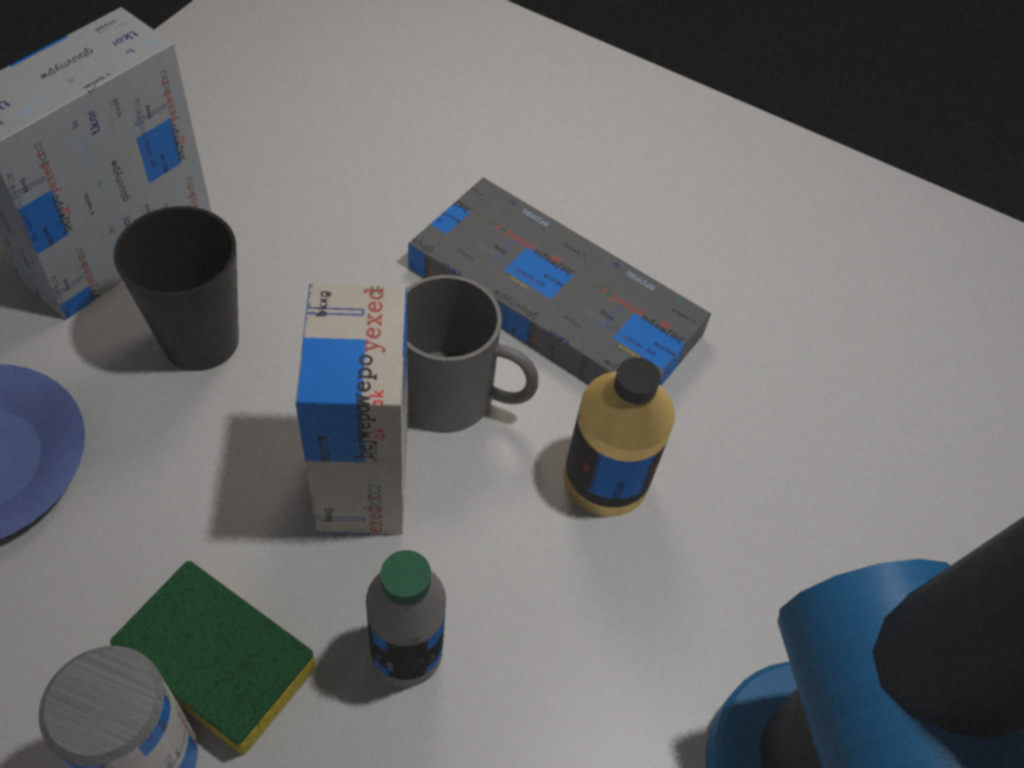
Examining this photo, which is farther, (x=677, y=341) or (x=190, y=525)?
(x=677, y=341)

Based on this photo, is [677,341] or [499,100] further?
[499,100]

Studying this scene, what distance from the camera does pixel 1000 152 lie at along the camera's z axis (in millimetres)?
2136

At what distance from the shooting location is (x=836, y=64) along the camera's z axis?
225.6 centimetres

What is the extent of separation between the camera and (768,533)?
800mm

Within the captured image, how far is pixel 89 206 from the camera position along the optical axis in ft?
2.641

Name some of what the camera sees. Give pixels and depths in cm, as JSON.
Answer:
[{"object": "box", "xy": [355, 406], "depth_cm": 62.9}, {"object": "bottle", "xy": [406, 619], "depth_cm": 62.6}]

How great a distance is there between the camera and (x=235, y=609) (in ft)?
2.298

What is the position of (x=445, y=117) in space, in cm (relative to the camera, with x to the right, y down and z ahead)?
(-6.6, -26.6, 103.5)

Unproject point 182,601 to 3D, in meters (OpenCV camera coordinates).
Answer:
(-0.222, 0.147, 0.700)

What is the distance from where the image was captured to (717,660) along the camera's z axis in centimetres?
73.9

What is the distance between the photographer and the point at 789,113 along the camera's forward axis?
215.2 cm

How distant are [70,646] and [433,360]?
1.036 feet

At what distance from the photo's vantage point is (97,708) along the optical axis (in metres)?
0.567

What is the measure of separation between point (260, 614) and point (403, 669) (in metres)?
0.105

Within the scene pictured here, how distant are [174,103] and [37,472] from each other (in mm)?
302

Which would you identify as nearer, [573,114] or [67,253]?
[67,253]

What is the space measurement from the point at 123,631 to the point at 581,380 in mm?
400
